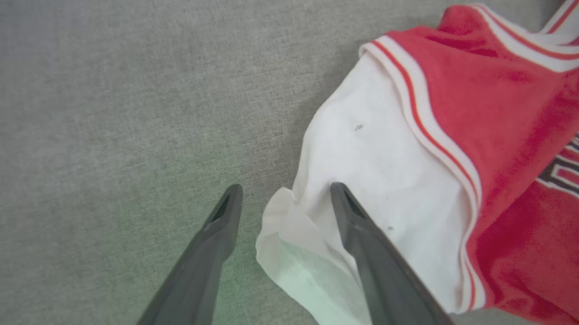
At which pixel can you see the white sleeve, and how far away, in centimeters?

(x=376, y=153), 12.2 cm

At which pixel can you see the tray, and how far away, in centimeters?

I can't tell, because I don't see any tray.

